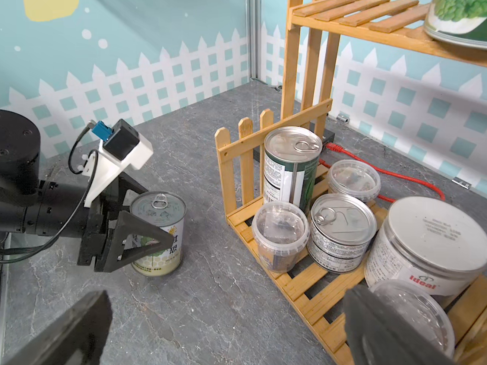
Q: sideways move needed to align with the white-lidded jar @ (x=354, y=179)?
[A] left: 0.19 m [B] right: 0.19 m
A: B
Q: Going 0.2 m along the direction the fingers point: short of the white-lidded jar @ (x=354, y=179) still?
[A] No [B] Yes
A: B
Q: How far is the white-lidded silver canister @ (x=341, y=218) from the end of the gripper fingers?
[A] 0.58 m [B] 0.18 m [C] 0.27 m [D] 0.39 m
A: C
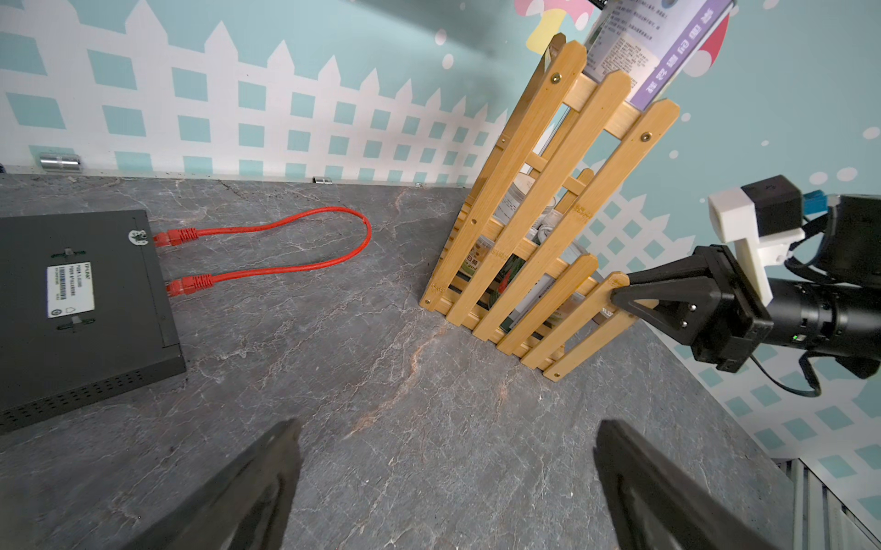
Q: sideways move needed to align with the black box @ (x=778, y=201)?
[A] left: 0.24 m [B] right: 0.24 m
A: B
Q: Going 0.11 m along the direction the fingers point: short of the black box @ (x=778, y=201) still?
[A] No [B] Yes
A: B
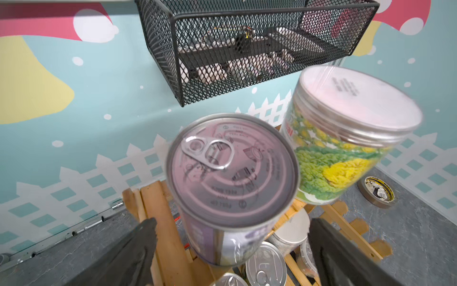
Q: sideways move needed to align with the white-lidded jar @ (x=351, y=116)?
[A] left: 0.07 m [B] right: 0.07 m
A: B
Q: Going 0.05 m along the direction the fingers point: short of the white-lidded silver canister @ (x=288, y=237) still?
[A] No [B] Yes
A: B
